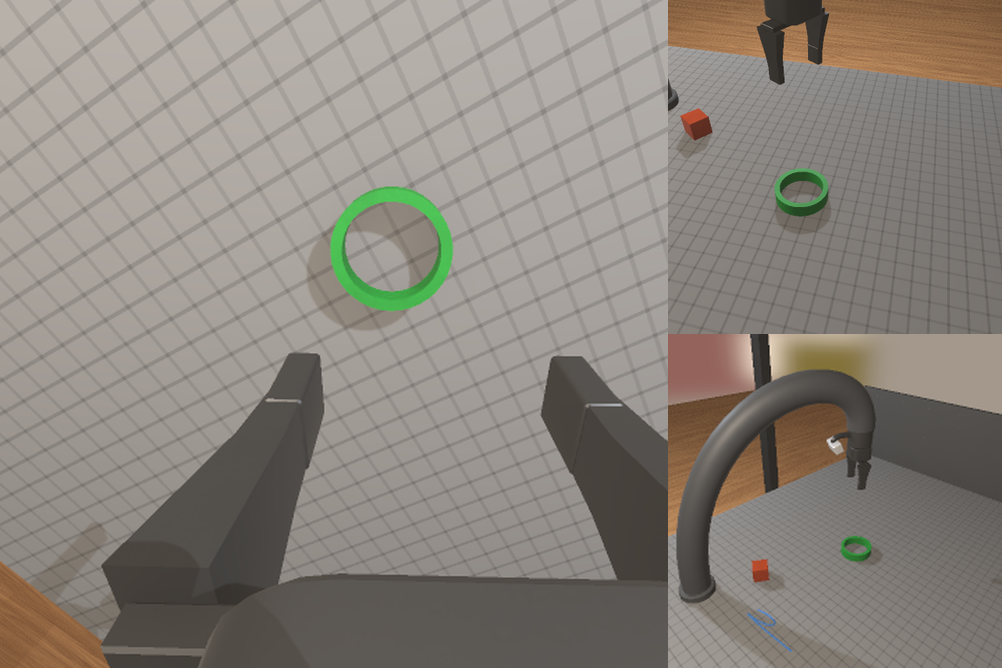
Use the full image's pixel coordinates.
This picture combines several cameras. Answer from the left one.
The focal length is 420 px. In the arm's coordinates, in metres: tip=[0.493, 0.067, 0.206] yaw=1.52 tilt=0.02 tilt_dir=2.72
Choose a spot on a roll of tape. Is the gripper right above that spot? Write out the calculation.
Roll of tape: pixel (376, 294)
Where the gripper would land: (411, 234)
Gap right in the picture ≈ -0.028 m
Gap up in the picture ≈ -0.045 m
Picture right, in the arm's axes = (cos(yaw), sin(yaw)) = (cos(1.52), sin(1.52)) = (0.051, 0.999)
Picture up, in the arm's axes = (-sin(yaw), cos(yaw)) = (-0.999, 0.051)
Move = gap right × picture right + gap up × picture up = -0.028 × (0.051, 0.999) + (-0.045) × (-0.999, 0.051) = (0.044, -0.030) m
Goal = tip + move = (0.493, 0.067) + (0.044, -0.030) = (0.537, 0.037) m
Distance to move = √(0.044² + (-0.030)²) = 0.053 m
Lined up (within 0.02 m)? 0.053 ≥ 0.02, so no
